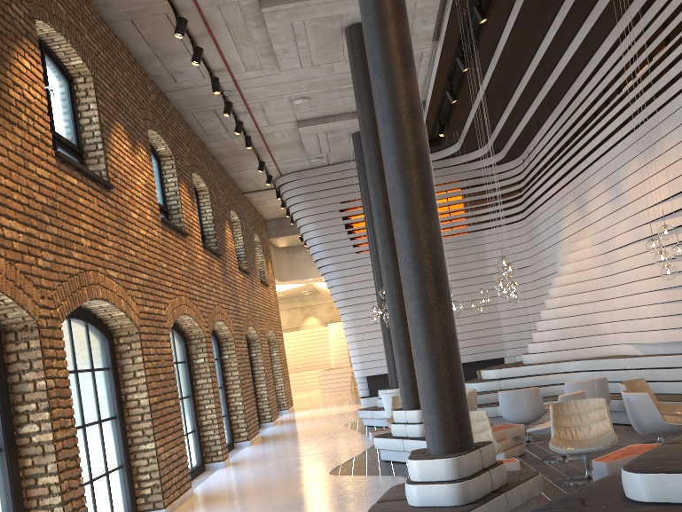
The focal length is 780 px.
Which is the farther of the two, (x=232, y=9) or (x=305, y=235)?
(x=305, y=235)

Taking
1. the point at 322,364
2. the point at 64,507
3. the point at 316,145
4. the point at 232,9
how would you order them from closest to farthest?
the point at 64,507, the point at 232,9, the point at 316,145, the point at 322,364

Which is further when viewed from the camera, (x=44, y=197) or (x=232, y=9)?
(x=232, y=9)

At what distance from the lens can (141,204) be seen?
1033 centimetres

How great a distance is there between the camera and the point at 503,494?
595cm

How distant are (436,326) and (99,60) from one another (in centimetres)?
574

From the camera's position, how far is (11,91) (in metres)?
6.69

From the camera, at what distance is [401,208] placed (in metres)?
6.24

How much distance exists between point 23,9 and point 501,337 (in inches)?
530

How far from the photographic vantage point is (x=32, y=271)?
6427 mm

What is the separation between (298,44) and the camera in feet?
37.4

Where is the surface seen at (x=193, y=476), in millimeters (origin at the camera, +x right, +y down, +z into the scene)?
(-2279, 3399, 11844)

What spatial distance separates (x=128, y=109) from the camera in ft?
34.5

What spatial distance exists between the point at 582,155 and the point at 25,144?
9.05 meters

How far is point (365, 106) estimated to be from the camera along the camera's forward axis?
10.8m

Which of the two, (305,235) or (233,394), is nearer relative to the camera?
(233,394)

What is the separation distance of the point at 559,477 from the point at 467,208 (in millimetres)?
11334

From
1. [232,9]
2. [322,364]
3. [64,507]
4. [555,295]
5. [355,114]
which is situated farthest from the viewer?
[322,364]

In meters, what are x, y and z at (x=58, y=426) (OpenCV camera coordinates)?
(-2.34, 1.41, 6.37)

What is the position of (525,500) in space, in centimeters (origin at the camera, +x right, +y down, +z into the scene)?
(150, 198, 621)

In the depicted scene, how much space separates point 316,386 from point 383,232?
88.4 ft

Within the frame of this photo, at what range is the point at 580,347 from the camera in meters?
12.8

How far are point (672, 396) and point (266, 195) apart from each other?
13.6 meters
